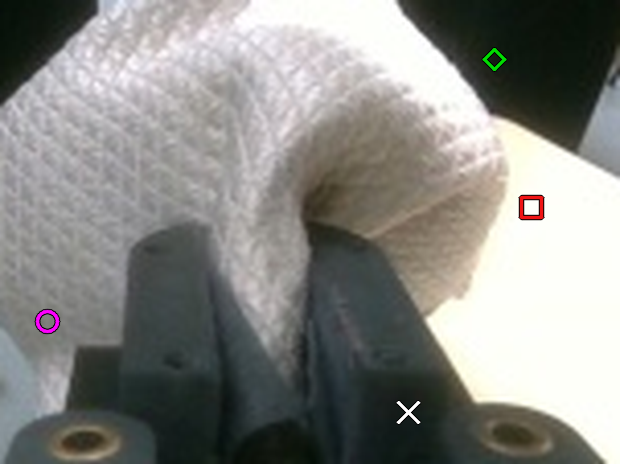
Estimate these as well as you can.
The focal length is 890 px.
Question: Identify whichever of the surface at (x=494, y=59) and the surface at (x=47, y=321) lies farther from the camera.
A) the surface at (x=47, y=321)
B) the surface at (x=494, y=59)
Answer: B

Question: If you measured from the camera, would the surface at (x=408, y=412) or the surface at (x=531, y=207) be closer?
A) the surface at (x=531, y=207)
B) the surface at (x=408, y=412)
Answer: B

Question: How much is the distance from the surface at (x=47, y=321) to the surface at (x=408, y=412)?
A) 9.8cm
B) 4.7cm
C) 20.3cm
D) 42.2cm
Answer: B

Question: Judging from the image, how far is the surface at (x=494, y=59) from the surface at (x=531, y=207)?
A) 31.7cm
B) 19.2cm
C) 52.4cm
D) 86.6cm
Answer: D

